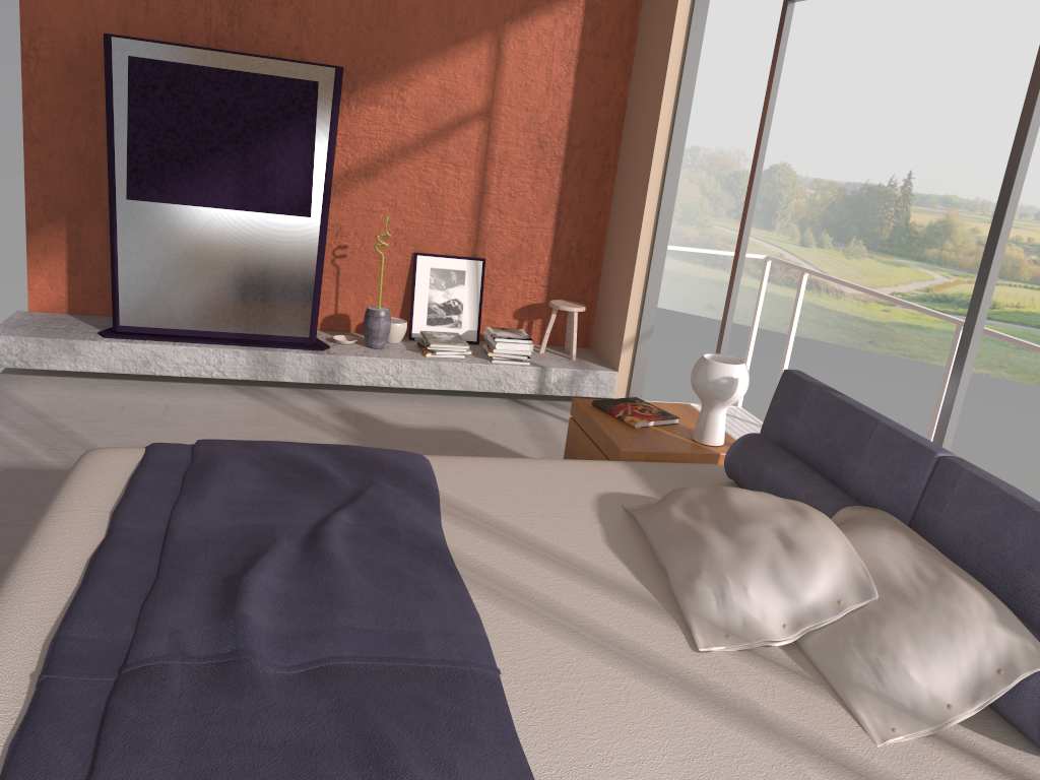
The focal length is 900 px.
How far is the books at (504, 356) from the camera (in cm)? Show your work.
Endpoints: (486, 353), (530, 363)
Real size ≈ 28.0 cm
Size in pixels = √((530 − 486)² + (363 − 353)²) = 45 px
Depth = focal length × real size ÷ size in pixels = 900 × 28.0 ÷ 45 = 560.0 cm
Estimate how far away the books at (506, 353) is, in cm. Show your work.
Endpoints: (487, 352), (530, 356)
Real size ≈ 27.1 cm
Size in pixels = √((530 − 487)² + (356 − 352)²) = 43 px
Depth = focal length × real size ÷ size in pixels = 900 × 27.1 ÷ 43 = 567.2 cm
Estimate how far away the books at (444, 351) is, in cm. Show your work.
Endpoints: (419, 348), (470, 351)
Real size ≈ 31.4 cm
Size in pixels = √((470 − 419)² + (351 − 348)²) = 51 px
Depth = focal length × real size ÷ size in pixels = 900 × 31.4 ÷ 51 = 554.1 cm
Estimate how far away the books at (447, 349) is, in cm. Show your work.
Endpoints: (418, 346), (471, 351)
Real size ≈ 32.7 cm
Size in pixels = √((471 − 418)² + (351 − 346)²) = 53 px
Depth = focal length × real size ÷ size in pixels = 900 × 32.7 ÷ 53 = 555.3 cm
